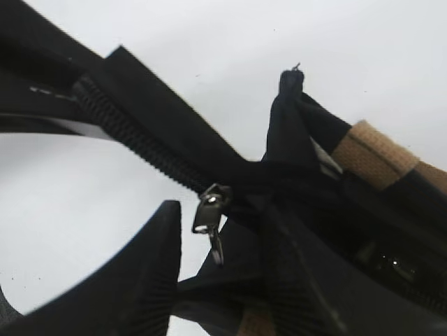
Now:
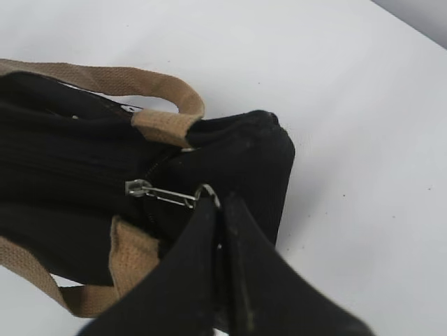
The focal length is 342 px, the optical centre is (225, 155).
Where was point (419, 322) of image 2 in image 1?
out of view
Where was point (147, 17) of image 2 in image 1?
[409, 88]
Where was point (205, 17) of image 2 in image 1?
out of view
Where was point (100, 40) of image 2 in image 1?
[346, 97]
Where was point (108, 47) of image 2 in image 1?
[354, 107]
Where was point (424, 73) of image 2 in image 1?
out of view
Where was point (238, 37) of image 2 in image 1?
out of view
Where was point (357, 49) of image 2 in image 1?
out of view
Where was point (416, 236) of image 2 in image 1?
out of view
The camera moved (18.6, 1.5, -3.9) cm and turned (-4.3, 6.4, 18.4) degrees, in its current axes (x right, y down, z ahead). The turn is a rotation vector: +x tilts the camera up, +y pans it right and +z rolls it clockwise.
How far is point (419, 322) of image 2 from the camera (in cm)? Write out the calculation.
Same point in image 1: out of view, so can't triangulate
Depth ≈ 28.3 cm
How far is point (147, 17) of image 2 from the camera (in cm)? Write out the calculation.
Same point in image 1: (409, 88)
Lens distortion: small
With the camera's turn undone = (409, 88) rotated by (4.3, -6.4, -18.4) degrees = (333, 17)
Parallax in x = 333 − 147 = 186 px
Pixels from centre = 333 − 225 = 108 px
Depth = (focal length × move right − pixels from centre × move ahead) ÷ parallax = (342 × 18.6 − 108 × (-3.9)) ÷ 186 = (6361.2 − (-421.2)) ÷ 186 = 6782.4 ÷ 186 = 36.5 cm
